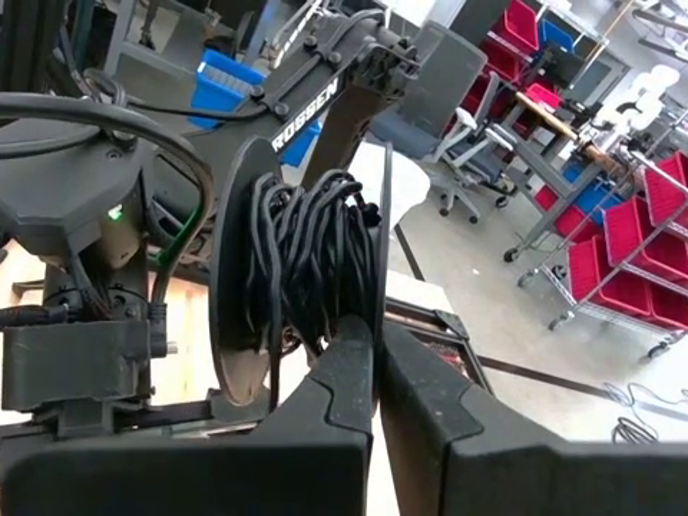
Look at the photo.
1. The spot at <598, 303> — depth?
The camera is 3.05 metres from the spot at <598, 303>.
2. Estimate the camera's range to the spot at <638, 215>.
I'd say 2.91 metres.
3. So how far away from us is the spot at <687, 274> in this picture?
It's about 3.06 metres away.
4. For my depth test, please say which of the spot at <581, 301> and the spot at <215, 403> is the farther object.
The spot at <581, 301> is farther.
